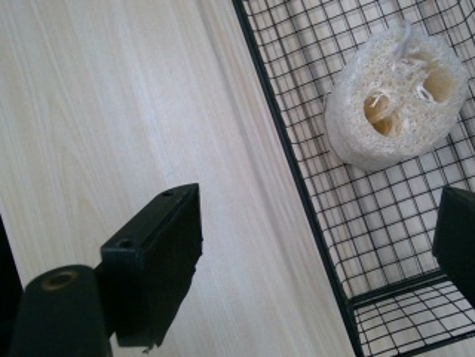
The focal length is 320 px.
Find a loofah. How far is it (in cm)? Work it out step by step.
Pixel: (398, 94)
Edge pixels: (352, 59), (435, 142)
Size in the image = sqrt((435 - 352)^2 + (142 - 59)^2) = 117 px
Actual size ≈ 5.8 cm
Depth = focal length * actual size / size in the image = 320 * 5.8 / 117 = 15.9 cm
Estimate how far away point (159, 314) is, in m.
0.071
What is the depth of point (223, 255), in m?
0.242
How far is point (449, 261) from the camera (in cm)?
9.2
